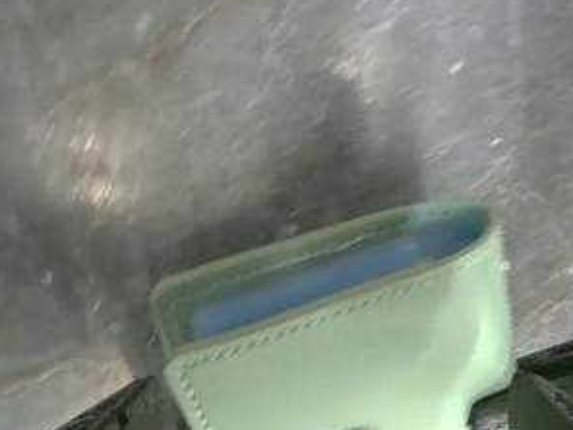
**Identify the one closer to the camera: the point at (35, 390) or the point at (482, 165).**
the point at (35, 390)

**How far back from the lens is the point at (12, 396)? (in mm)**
158 mm

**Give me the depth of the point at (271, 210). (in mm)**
183 mm

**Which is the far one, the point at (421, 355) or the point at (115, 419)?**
the point at (421, 355)

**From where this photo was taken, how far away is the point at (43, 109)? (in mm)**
154 mm

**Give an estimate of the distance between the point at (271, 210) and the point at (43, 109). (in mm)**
56 mm

